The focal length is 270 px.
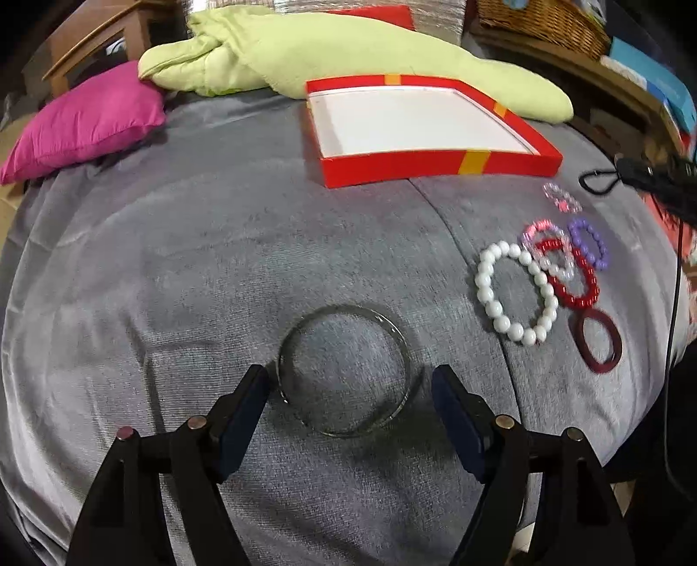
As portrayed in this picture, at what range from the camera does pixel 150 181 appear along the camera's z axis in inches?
9.20

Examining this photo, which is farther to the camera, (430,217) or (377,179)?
(377,179)

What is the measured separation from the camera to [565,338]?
0.411 ft

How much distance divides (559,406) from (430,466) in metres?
0.09

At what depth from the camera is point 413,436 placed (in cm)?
10.9

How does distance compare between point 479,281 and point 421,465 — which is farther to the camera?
point 479,281

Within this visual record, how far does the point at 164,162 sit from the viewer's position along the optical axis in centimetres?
26.4

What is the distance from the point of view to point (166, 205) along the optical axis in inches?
7.80

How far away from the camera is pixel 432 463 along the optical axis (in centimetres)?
10.2

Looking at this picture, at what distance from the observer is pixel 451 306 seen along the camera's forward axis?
5.45 inches

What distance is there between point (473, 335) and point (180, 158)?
374 mm

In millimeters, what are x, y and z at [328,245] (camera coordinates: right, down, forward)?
(-12, -33, 161)

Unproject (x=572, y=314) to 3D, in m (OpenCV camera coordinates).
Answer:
(0.151, 0.010, 0.133)

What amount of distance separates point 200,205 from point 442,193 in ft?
0.66

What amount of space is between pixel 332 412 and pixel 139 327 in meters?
0.13

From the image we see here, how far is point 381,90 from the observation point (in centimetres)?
32.6

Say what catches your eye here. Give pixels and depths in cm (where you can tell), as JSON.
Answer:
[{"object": "white bead bracelet", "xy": [515, 291]}, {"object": "pink pillow", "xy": [82, 126]}, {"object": "white floor", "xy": [414, 119], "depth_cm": 26.3}, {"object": "long light-green rolled blanket", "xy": [348, 47]}, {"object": "thin clear glass bangle", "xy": [343, 370]}, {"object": "red bead bracelet", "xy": [574, 278]}]

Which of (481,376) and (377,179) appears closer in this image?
(481,376)
